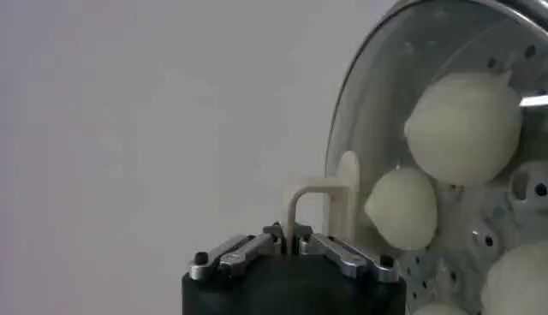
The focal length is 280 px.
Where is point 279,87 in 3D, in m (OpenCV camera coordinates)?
(0.012, -0.117, 0.470)

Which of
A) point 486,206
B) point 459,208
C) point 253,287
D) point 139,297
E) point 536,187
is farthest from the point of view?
point 139,297

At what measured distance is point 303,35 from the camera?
46.0cm

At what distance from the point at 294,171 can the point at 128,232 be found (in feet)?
1.03

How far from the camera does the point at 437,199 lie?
0.780 feet

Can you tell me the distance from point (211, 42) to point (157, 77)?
0.353ft

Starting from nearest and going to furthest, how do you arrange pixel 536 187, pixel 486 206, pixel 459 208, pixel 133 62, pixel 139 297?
1. pixel 536 187
2. pixel 486 206
3. pixel 459 208
4. pixel 133 62
5. pixel 139 297

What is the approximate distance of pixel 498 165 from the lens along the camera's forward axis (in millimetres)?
166

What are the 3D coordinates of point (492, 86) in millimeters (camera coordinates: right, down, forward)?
(130, -42, 165)

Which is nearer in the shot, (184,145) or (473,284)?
(473,284)

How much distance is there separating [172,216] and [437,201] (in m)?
0.41

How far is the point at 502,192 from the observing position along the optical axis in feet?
0.58

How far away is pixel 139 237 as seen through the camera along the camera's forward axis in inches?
19.75

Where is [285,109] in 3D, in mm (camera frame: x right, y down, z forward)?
(23, -82, 474)

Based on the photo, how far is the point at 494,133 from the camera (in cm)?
15.9

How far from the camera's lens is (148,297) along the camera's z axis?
1.695 ft

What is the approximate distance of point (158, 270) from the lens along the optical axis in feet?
1.67

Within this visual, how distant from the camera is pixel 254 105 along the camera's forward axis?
47.3 centimetres

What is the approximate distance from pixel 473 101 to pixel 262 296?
0.518ft

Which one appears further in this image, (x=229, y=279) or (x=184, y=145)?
(x=184, y=145)

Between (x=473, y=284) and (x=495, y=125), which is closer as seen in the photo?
(x=495, y=125)

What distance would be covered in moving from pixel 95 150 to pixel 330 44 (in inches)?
17.16

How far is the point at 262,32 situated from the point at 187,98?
164 mm
